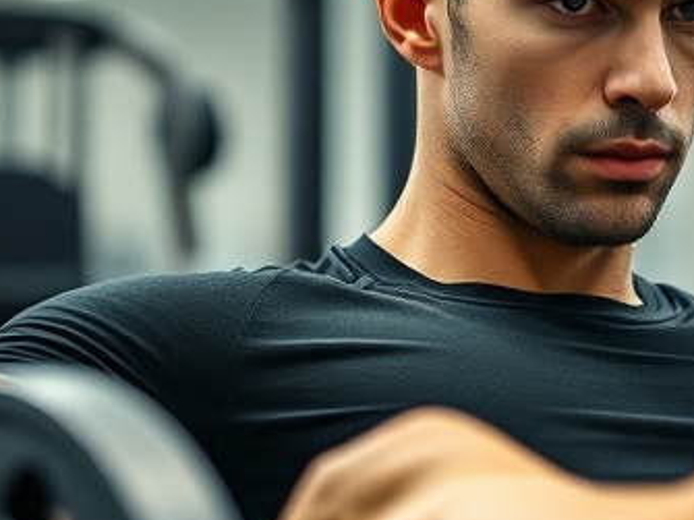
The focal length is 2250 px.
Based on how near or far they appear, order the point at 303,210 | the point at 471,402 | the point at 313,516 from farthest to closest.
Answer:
the point at 303,210
the point at 471,402
the point at 313,516

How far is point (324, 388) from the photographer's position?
4.63ft

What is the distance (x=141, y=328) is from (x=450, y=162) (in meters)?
0.25

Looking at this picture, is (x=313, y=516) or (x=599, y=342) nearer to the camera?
(x=313, y=516)

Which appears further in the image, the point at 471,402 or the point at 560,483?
the point at 471,402

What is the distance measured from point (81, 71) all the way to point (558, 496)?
3.45m

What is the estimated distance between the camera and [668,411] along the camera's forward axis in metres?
1.42

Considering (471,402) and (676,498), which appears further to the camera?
(471,402)

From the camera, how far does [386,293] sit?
1.50m

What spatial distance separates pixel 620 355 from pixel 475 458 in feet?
1.90

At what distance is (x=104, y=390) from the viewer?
88cm

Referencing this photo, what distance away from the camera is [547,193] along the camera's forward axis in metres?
1.45

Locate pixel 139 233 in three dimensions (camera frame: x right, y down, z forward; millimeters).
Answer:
(-663, -88, 7346)

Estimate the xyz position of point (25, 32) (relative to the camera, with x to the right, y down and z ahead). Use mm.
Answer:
(-587, -420, 4197)

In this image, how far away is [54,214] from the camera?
3954 millimetres

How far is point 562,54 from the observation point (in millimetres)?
1402

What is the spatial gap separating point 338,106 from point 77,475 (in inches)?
225

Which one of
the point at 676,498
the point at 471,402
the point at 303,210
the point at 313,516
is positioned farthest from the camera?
the point at 303,210

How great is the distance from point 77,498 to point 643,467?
1.94ft

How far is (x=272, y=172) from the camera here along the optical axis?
694 cm

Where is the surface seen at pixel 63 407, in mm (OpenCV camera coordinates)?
(-104, 54, 846)

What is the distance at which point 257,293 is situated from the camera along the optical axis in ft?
4.84

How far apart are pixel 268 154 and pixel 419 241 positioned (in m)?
5.37
